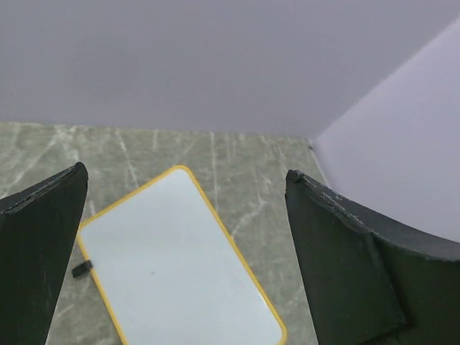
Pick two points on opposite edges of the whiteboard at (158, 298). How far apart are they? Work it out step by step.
Actual size: about 21.2 cm
Edge pixels: (115, 325), (238, 250)
Size in the image = sqrt((238 - 115)^2 + (325 - 250)^2) = 144 px
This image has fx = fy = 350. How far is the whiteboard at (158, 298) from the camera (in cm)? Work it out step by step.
Distance from the camera = focal length * actual size / size in the image = 350 * 21.2 / 144 = 51.5 cm
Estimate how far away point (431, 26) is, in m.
0.743
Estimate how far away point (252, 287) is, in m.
0.495
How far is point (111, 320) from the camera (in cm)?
52.5
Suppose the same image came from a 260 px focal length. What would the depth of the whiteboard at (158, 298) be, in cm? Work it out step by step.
Distance from the camera = focal length * actual size / size in the image = 260 * 21.2 / 144 = 38.3 cm
